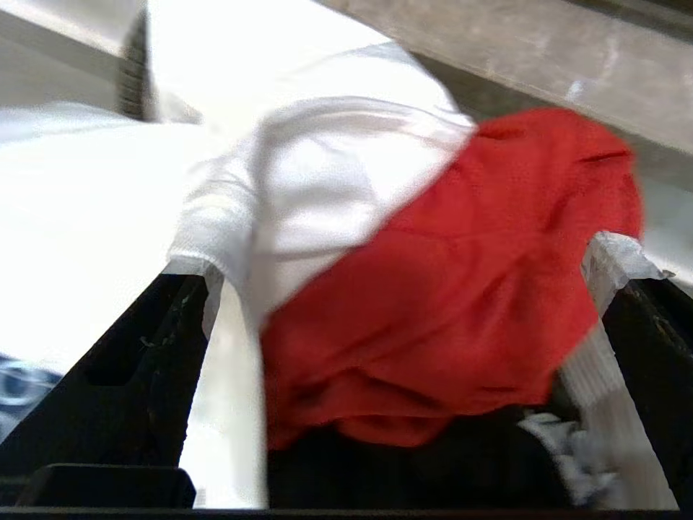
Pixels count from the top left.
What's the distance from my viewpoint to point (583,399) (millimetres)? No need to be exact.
~273 millimeters
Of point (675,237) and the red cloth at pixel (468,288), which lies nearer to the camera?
the red cloth at pixel (468,288)
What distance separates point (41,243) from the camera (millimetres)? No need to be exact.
~182 millimeters
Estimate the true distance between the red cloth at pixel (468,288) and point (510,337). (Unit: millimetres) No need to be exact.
~27 millimeters
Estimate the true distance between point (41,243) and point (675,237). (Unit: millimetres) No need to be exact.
~490 millimeters
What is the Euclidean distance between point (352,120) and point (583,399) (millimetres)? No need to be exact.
~215 millimeters
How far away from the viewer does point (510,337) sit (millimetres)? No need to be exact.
~181 millimeters
